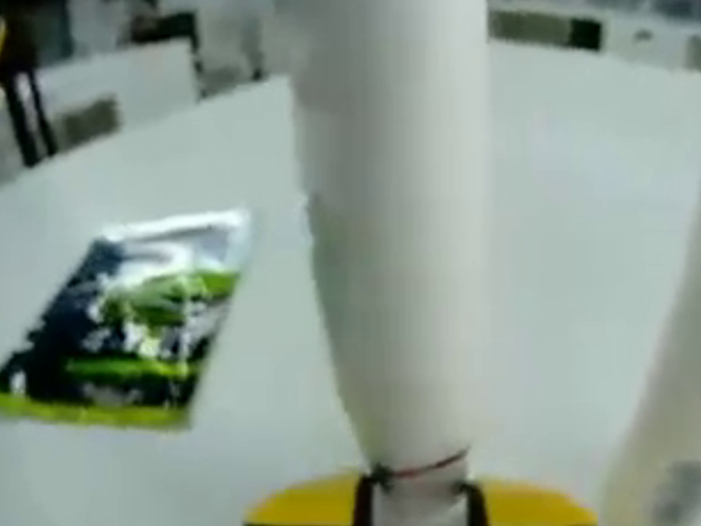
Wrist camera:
### depth of the point at (580,373)
Options: 8.4 cm | 16.2 cm
16.2 cm

### Is the point at (150,320) in front of the point at (644,194), as seen from the camera?
Options: Yes | No
Yes

### Depth of the point at (626,21) from the viewer?
Options: 91.1 cm | 337.0 cm | 175.2 cm
175.2 cm

